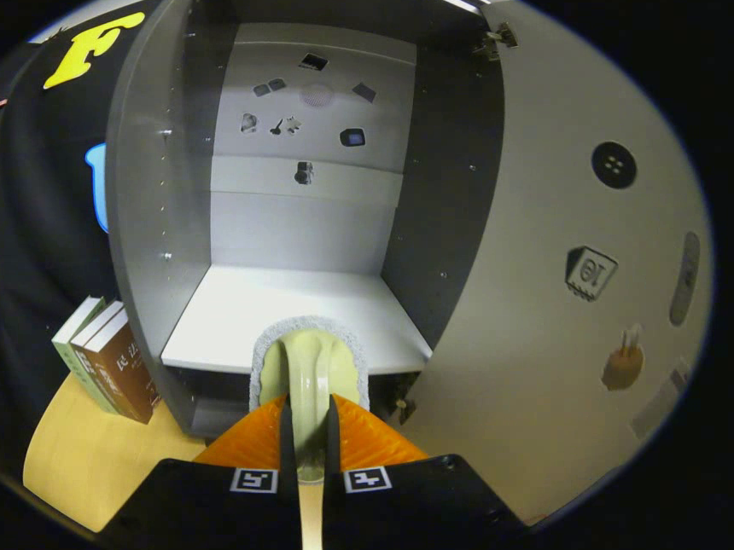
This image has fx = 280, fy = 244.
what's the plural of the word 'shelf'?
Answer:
shelves
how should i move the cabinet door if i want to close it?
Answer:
swing it gently on its hinges
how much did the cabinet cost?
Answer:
can't tell from the photo
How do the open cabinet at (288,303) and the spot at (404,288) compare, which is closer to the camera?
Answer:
The open cabinet at (288,303).
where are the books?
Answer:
the books are standing on a yellowish wooden surface next to the cabinet.
